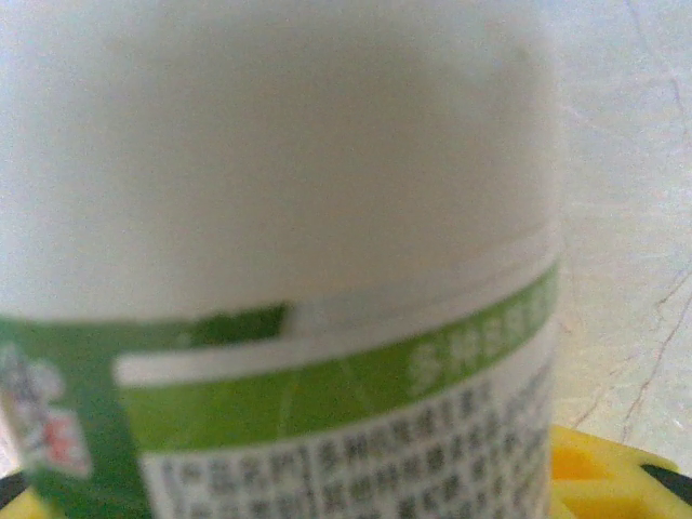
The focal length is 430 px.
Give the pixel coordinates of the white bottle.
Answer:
(281,162)

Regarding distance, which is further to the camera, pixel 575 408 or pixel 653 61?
pixel 575 408

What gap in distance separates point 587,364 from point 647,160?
0.041m

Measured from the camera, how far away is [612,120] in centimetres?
7.3

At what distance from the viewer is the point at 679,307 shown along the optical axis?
7.7 centimetres

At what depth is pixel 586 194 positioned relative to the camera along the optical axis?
78 mm

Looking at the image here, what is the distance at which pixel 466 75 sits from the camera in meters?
0.076

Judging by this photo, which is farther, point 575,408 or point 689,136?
point 575,408

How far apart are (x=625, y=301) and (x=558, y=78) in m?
0.044

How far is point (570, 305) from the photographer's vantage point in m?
0.085

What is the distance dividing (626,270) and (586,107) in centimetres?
3.1

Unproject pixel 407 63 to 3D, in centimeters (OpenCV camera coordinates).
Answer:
(1.1, -3.4, 7.2)

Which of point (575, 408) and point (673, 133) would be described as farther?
point (575, 408)

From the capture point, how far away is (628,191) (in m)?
0.075

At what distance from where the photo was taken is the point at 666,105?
70 mm

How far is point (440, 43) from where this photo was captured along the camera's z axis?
0.239 feet

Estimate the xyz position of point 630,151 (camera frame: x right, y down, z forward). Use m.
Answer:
(0.051, -0.019, 0.074)
